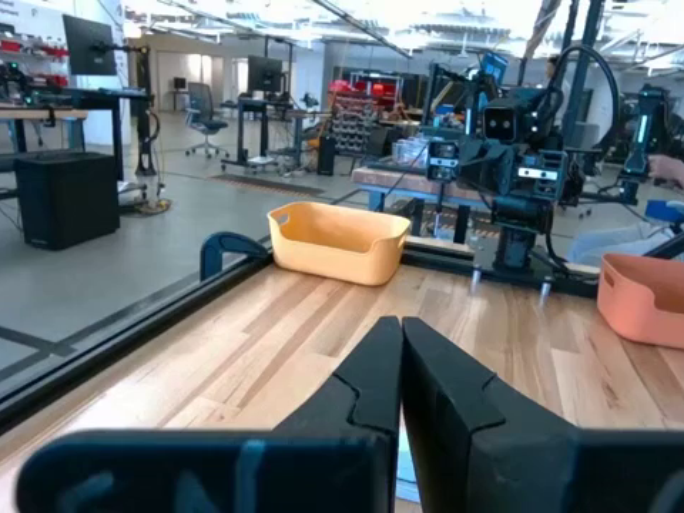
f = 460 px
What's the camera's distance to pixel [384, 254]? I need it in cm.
It's 64.9 cm away.

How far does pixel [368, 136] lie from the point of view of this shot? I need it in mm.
It's roughly 4798 mm from the lens.

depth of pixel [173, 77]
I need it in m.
Close to 4.965 m.

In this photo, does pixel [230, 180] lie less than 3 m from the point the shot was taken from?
no

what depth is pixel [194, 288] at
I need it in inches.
The depth is 22.8 in.

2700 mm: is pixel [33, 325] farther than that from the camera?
no

